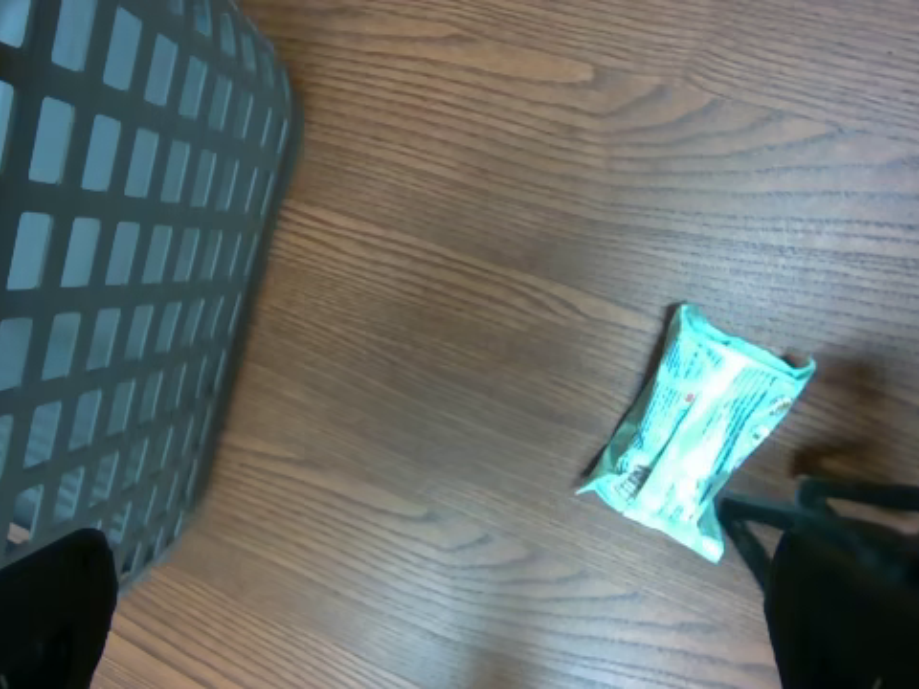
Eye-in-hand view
Figure out whether the grey plastic lattice basket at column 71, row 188 lies left or right of the hand.
Answer: Pretty sure it's left.
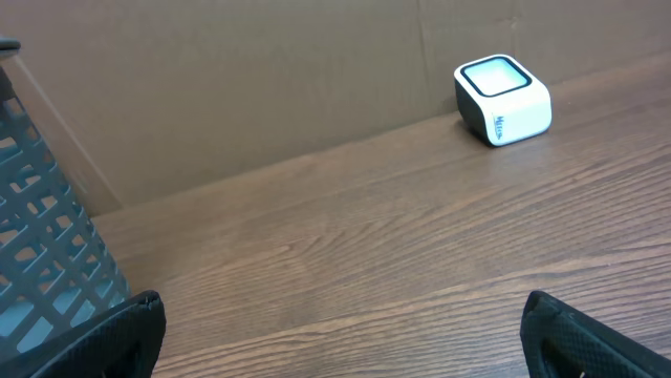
Figure out whether the grey plastic lattice basket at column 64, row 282 lies left or right of the hand.
Answer: Pretty sure it's left.
